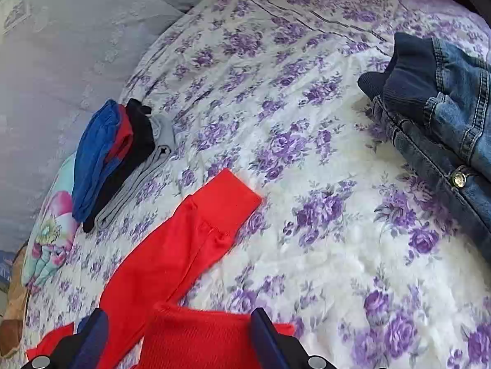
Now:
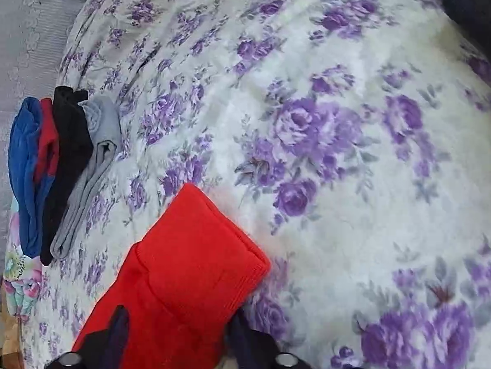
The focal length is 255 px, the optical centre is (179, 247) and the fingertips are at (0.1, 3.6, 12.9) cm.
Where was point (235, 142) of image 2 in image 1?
[252, 152]
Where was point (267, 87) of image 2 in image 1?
[271, 127]
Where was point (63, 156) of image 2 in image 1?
[132, 148]
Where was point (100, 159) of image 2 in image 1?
[156, 158]
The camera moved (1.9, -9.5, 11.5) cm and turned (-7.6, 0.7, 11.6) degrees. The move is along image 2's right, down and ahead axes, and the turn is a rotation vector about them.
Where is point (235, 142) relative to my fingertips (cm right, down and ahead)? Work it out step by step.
Same point in image 1: (252, 152)
Lens distortion: too large to triangulate
Depth by eye ≈ 13.0 cm
Right of the camera ≈ 3.1 cm
Down from the camera ≈ -5.7 cm
Offset = (right, down, depth) - fingertips = (3.1, -5.7, 13.0) - (0.1, 3.6, 12.9) = (3.0, -9.3, 0.1) cm
Between the fingers? no
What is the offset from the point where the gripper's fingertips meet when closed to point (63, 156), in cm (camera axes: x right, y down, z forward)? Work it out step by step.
Same point in image 1: (132, 148)
Lens distortion: too large to triangulate
Depth by eye ≈ 28.7 cm
Right of the camera ≈ -14.9 cm
Down from the camera ≈ -11.5 cm
Offset = (right, down, depth) - fingertips = (-14.9, -11.5, 28.7) - (0.1, 3.6, 12.9) = (-15.0, -15.1, 15.8) cm
Between the fingers? no
